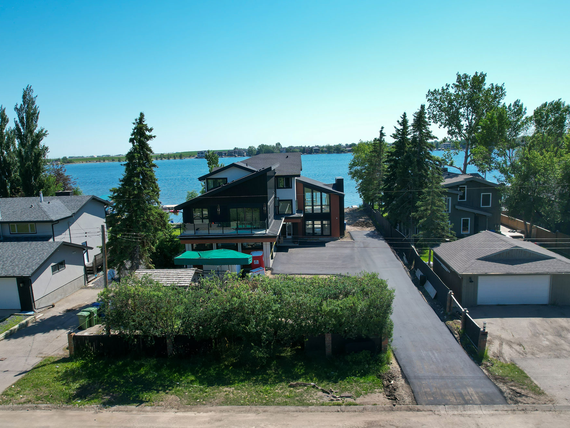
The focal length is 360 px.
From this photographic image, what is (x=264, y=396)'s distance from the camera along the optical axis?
462 inches

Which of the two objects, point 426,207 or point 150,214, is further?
point 426,207

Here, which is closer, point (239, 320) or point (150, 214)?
point (239, 320)

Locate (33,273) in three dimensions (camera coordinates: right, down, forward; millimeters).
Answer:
(-13667, 3225, 19456)

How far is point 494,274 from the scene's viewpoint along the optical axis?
1850 cm

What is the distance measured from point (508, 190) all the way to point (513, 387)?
2557 centimetres

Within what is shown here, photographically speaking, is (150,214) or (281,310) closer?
(281,310)

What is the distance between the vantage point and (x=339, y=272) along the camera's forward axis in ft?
76.5

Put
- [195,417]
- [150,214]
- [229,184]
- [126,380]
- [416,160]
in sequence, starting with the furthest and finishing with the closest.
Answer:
[416,160] > [229,184] > [150,214] > [126,380] > [195,417]

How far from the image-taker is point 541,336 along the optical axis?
1551 centimetres

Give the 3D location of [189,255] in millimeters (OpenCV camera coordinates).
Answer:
(-5773, 2499, 21487)

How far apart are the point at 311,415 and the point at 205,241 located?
16.3m

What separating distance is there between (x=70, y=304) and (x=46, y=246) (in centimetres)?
386

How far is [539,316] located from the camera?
1750cm

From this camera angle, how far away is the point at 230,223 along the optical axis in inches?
1017

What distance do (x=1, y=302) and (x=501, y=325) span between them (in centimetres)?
2613

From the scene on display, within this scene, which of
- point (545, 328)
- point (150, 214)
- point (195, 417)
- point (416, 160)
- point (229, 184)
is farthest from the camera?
point (416, 160)

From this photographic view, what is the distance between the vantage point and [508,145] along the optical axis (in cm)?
4496

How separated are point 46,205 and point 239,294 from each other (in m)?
20.6

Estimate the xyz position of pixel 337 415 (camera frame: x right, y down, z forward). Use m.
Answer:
(1.58, 6.08, 10.73)

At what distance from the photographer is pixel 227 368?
13.3 meters

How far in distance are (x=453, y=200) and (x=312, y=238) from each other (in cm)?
1435

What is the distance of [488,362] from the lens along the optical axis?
44.5 ft
